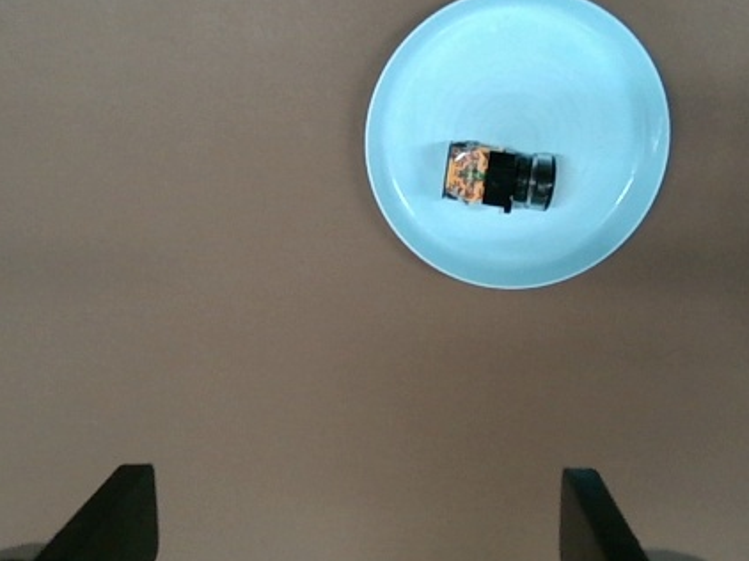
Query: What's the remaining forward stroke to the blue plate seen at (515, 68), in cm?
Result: 27.2 centimeters in the pointing direction.
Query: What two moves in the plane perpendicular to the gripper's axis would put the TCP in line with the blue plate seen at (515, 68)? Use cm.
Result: You'd move 8.0 centimeters right and 14.8 centimeters up.
